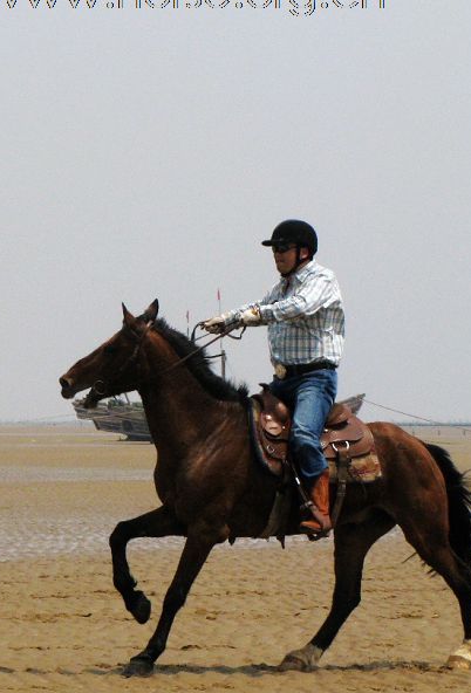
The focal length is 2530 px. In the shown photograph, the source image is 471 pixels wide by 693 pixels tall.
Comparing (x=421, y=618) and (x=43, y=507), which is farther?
(x=43, y=507)

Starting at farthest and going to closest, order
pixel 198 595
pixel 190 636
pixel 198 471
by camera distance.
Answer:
pixel 198 595, pixel 190 636, pixel 198 471

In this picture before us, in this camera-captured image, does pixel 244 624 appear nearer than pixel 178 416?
No

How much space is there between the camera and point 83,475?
224 feet

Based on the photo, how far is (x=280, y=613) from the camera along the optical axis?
2187 cm

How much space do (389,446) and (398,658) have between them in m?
1.53

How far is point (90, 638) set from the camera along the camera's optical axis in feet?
62.9

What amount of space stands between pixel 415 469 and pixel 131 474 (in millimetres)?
52597

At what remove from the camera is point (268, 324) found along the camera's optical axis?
17081mm

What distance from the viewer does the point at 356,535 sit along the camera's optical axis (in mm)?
17799

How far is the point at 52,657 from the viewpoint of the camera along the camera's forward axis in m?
17.4

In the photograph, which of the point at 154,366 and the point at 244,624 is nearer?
the point at 154,366

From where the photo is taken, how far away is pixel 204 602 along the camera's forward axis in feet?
75.6

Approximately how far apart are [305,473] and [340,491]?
1.91 ft

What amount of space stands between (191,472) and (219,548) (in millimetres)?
16235

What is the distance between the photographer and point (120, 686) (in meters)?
15.4

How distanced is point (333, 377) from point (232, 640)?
9.47 ft

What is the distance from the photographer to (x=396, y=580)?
87.1 ft

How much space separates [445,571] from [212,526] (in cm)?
207

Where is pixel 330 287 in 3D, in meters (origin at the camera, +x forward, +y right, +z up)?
(16.95, 0.64, 0.40)

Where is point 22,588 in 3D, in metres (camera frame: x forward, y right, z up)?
(25.04, -2.10, -2.39)

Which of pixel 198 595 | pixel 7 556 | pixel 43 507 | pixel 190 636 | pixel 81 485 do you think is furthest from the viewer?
pixel 81 485

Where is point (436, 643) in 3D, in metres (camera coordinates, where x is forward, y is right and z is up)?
(18.99, 1.51, -2.23)
